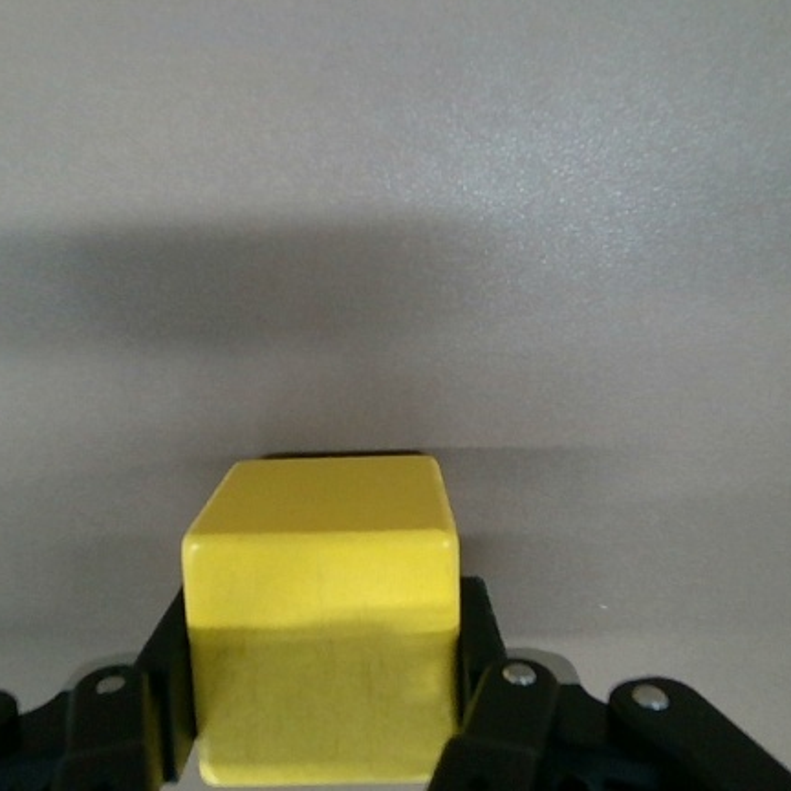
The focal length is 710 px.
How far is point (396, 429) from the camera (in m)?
0.172
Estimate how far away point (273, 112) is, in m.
0.161
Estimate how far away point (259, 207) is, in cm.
16.5
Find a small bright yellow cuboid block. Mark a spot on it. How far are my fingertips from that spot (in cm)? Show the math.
Where the fingertips would meet: at (333, 612), depth ≈ 16.4 cm
Small bright yellow cuboid block: at (321, 561), depth ≈ 12.4 cm
Ahead = object depth - fingertip depth = 12.4 - 16.4 = -4.0 cm
Right of the fingertips ≈ 0.1 cm
Down from the fingertips ≈ -2.3 cm
Straight-line distance = √(ahead² + right² + down²) = √((-4.0)² + 0.1² + (-2.3)²) = 4.6 cm
